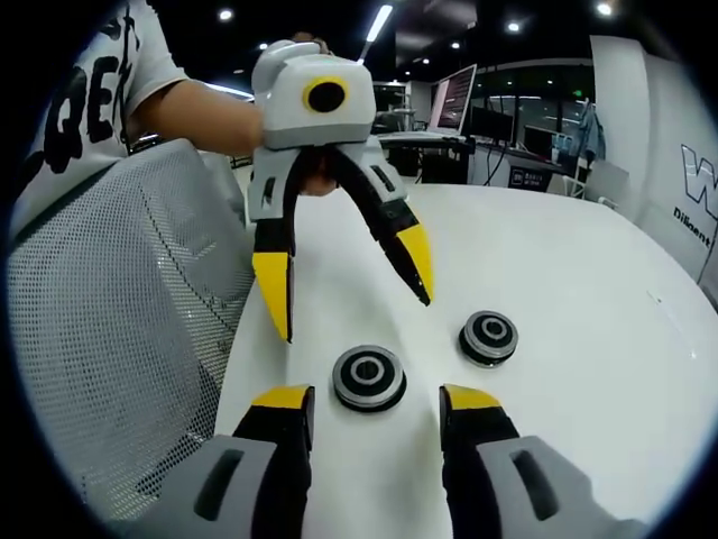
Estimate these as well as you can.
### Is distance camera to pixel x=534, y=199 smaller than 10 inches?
no

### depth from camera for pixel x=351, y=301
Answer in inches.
roughly 8 inches

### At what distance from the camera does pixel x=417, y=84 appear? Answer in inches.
roughly 144 inches

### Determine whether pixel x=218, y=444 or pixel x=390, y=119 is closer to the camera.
pixel x=218, y=444

